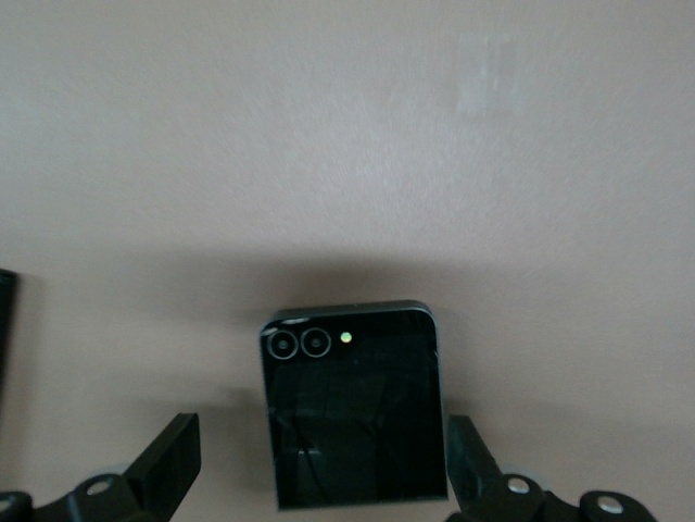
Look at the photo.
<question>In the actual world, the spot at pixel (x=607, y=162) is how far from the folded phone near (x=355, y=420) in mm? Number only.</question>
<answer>143</answer>
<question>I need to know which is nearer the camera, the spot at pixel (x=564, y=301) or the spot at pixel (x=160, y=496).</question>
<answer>spot at pixel (x=160, y=496)</answer>
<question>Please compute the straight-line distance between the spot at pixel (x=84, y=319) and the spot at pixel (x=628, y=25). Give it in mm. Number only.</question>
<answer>252</answer>
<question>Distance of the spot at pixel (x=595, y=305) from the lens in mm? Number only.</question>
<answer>174</answer>
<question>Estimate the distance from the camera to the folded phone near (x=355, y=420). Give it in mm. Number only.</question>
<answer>161</answer>
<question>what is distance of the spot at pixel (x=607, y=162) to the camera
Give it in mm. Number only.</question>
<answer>168</answer>
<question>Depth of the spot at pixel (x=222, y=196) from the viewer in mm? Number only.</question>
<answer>174</answer>
